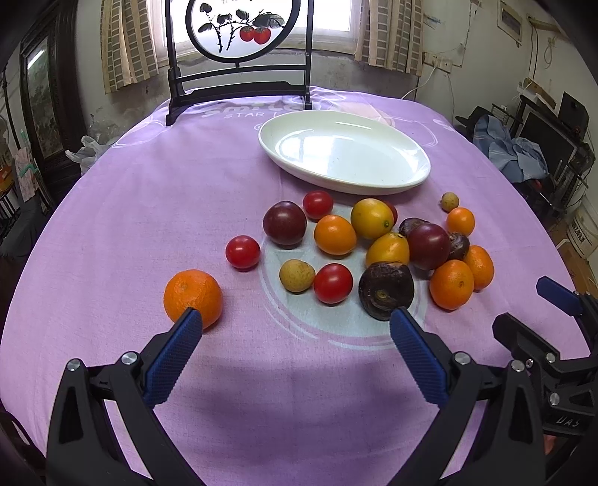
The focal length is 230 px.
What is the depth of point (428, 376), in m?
0.066
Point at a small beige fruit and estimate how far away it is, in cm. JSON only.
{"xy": [295, 274], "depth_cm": 17.0}
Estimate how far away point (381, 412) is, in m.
0.119
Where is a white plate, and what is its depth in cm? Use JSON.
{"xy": [345, 152], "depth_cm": 32.5}
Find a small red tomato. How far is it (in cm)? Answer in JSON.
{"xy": [333, 282], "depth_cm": 16.3}
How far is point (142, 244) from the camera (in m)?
0.207
